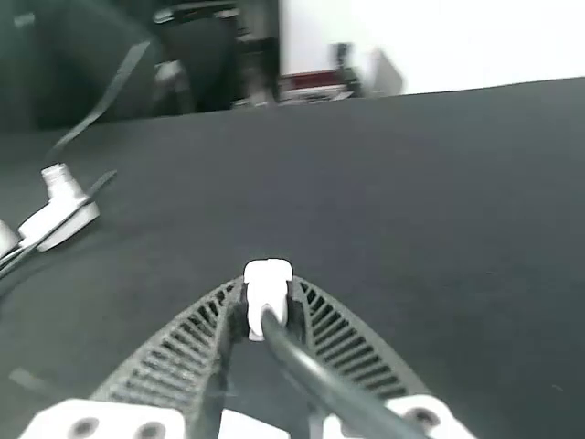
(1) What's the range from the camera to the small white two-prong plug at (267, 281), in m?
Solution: I'd say 0.125 meters.
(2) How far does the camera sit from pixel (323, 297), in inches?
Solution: 4.5 inches.
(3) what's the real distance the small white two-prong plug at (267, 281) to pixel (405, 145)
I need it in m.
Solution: Approximately 0.310 meters.
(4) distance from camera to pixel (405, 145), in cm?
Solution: The depth is 39.8 centimeters.
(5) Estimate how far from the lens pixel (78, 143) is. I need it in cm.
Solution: Approximately 43.2 centimeters.
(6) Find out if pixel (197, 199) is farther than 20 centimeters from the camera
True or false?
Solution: True.
